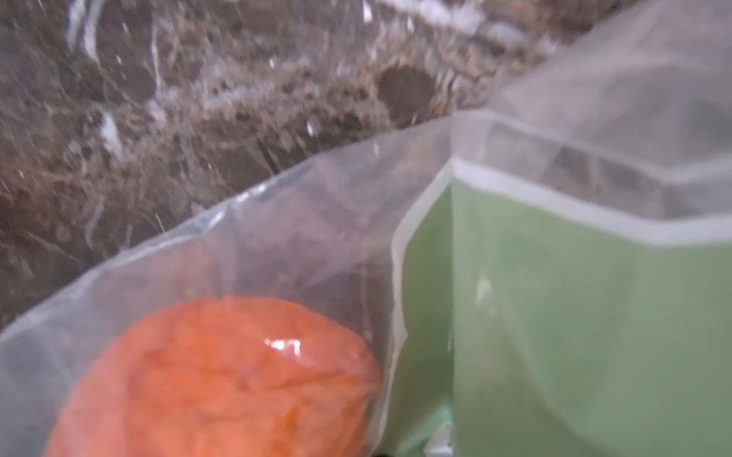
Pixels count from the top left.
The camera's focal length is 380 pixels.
Question: Camera-to-point (390, 4) range?
Answer: about 4.1 in

Question: How far back from the lens is point (394, 16)?
Answer: about 4.1 in

Question: depth from camera for point (262, 26)
Answer: about 4.8 in

Question: Point (244, 108) is it farther from camera than point (118, 109)?
Answer: no

Question: i need the depth for point (406, 71)
Answer: about 4.1 in

